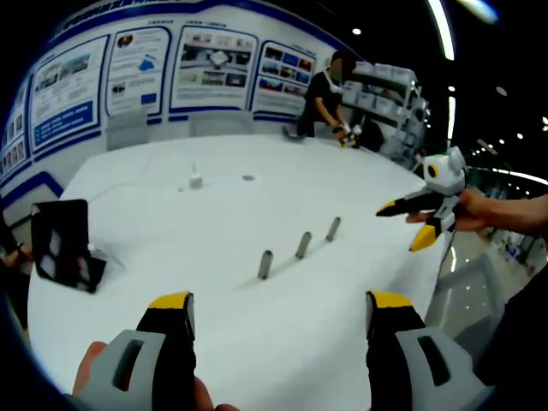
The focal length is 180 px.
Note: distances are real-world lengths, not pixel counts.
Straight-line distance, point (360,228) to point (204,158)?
They're about 0.579 m apart.

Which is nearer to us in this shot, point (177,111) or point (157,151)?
Should be point (157,151).

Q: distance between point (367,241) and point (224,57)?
The distance is about 2.192 m.

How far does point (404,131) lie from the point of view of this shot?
I'd estimate 2.429 m.

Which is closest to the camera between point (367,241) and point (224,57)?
Point (367,241), by the look of it.

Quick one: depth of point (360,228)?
0.437 m or so.

